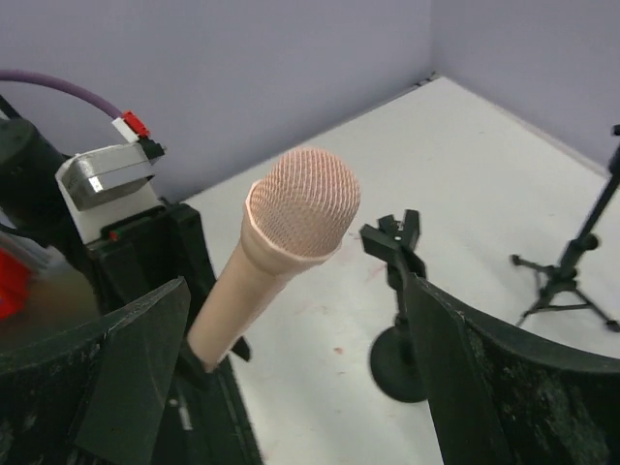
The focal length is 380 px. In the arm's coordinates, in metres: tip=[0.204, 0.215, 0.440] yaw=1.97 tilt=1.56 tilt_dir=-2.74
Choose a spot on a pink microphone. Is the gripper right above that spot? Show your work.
Pink microphone: at (300, 210)
Spot straight below the gripper: (387, 460)
Error right in the image ≈ 0.005 m (measured in the arm's xy plane; from this camera angle, the point appears left of the landing spot)
Error up in the image ≈ 0.027 m
Image right, in the arm's axes = (cos(yaw), sin(yaw)) = (cos(1.97), sin(1.97)) = (-0.389, 0.921)
Image up, in the arm's axes = (-sin(yaw), cos(yaw)) = (-0.921, -0.389)
Move = error right · image right + error up · image up = 0.005 · (-0.389, 0.921) + 0.027 · (-0.921, -0.389) = (-0.027, -0.006) m
Goal = tip + move = (0.204, 0.215) + (-0.027, -0.006) = (0.177, 0.209) m
Distance to move = √((-0.027)² + (-0.006)²) = 0.028 m
Lined up (within 0.02 m)? 0.028 ≥ 0.02, so no
